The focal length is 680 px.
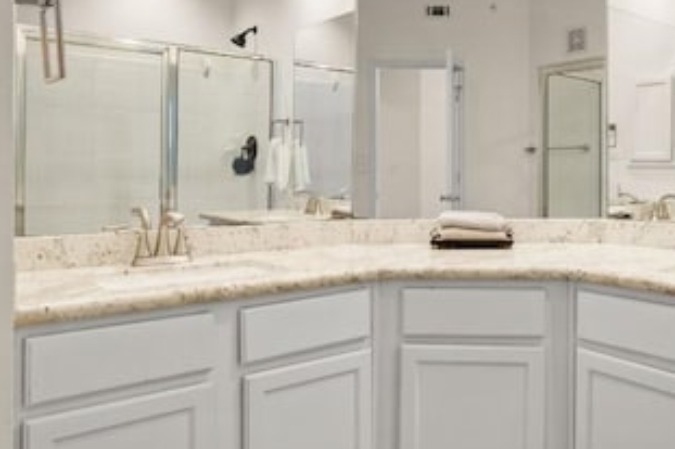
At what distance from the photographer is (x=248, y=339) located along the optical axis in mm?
1807

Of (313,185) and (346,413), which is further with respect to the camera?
(313,185)

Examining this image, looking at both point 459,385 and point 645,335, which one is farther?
point 459,385

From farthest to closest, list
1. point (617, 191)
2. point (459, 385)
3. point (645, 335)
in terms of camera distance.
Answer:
1. point (617, 191)
2. point (459, 385)
3. point (645, 335)

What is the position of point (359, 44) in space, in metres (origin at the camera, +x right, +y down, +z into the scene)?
(0.09, -0.69, 2.59)

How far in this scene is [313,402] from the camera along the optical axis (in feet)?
6.36

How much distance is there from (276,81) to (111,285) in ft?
3.20

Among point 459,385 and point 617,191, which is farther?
point 617,191

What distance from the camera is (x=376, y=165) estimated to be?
8.64ft

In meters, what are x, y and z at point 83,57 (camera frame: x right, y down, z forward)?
(-0.73, -0.50, 2.15)

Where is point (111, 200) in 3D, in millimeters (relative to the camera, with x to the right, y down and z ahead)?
(-656, -80, 2209)

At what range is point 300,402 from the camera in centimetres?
192

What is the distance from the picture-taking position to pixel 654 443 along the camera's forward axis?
1.71m

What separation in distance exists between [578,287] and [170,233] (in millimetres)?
1272

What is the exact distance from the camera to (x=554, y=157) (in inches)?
99.1

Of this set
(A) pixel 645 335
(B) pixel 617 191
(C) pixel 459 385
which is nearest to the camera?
(A) pixel 645 335

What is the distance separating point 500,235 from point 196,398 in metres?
1.17

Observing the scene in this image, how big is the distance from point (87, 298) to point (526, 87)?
5.55 ft

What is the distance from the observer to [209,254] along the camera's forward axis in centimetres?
237

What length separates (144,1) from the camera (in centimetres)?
225

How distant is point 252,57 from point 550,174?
1.17 metres

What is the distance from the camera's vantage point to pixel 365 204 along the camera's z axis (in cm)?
265

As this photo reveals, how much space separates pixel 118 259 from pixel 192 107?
1.74 feet
